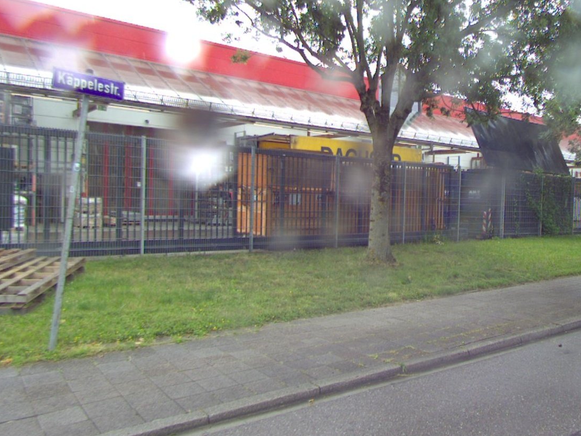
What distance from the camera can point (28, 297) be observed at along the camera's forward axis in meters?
6.65

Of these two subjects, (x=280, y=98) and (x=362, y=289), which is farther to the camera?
(x=280, y=98)

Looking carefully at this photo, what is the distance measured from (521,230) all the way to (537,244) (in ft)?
10.8

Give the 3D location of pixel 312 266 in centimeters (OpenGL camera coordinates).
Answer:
(47, -93, -1048)

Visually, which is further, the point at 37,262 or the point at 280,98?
the point at 280,98

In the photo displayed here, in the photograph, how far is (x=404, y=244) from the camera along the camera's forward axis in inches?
578

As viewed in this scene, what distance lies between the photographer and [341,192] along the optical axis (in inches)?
588

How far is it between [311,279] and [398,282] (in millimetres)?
1537

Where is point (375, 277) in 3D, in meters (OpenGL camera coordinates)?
(1.56, -1.04, -9.43)

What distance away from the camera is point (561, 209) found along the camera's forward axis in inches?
793

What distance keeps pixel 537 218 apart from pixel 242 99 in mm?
16248

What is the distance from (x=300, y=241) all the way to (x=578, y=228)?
46.3 ft

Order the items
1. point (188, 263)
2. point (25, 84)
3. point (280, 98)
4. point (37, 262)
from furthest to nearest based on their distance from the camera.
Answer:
point (280, 98), point (25, 84), point (188, 263), point (37, 262)

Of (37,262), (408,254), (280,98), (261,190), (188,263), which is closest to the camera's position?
(37,262)

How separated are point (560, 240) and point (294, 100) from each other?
597 inches

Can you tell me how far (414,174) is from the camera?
52.8ft

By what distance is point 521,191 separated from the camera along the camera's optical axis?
18691mm

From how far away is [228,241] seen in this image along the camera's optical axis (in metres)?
12.5

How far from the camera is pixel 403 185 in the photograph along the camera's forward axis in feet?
50.1

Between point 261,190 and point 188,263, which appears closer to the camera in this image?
point 188,263

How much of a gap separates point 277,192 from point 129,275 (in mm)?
5748

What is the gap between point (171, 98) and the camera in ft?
70.4

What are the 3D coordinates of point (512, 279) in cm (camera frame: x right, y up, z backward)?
(447, -119, -1014)
